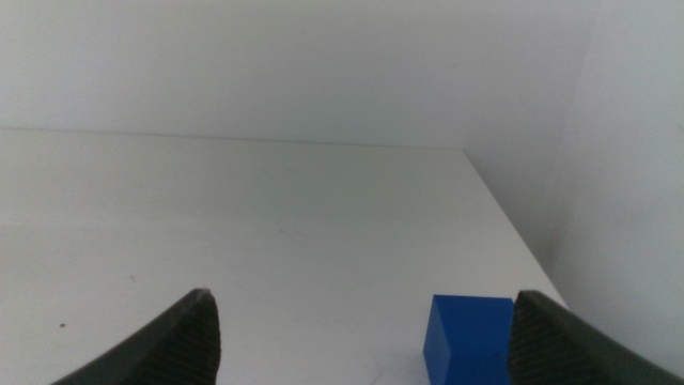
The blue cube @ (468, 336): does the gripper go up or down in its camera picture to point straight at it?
down
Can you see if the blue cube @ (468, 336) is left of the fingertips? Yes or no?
no
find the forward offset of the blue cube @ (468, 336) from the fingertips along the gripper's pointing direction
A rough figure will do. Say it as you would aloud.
twelve centimetres
